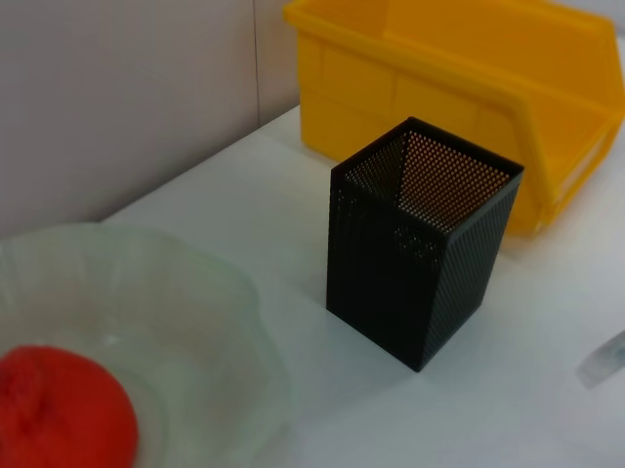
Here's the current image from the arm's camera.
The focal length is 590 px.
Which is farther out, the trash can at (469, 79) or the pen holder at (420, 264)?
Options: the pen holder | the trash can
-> the trash can
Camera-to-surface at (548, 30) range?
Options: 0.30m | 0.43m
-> 0.43m
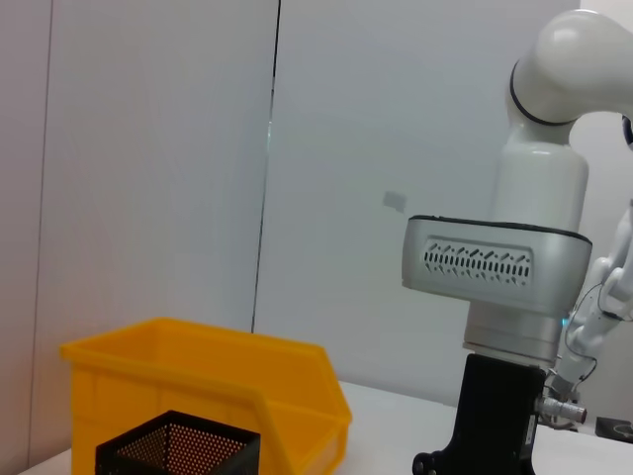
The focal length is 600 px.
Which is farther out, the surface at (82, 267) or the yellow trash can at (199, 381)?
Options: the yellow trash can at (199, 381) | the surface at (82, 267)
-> the surface at (82, 267)
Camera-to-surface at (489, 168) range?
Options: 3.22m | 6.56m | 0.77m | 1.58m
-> 0.77m
